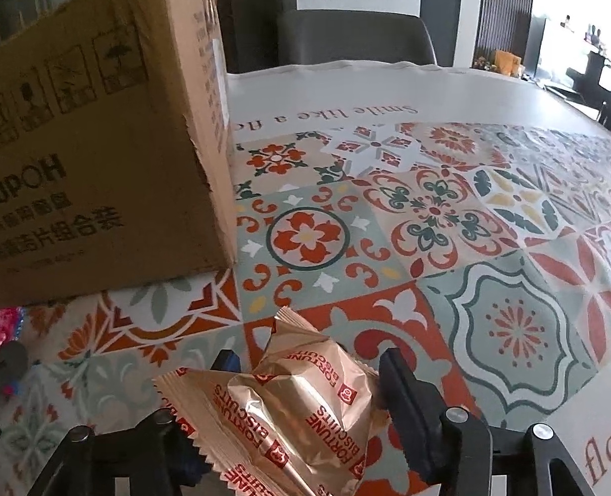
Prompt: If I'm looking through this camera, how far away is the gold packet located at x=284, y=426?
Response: About 0.08 m from the camera.

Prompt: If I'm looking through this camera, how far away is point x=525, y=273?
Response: About 0.16 m from the camera.

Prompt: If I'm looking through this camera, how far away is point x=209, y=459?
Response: About 0.06 m from the camera.

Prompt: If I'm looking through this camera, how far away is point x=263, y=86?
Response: About 0.41 m from the camera.

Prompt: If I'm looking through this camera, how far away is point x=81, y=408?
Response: About 0.11 m from the camera.

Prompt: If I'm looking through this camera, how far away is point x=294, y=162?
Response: About 0.25 m from the camera.

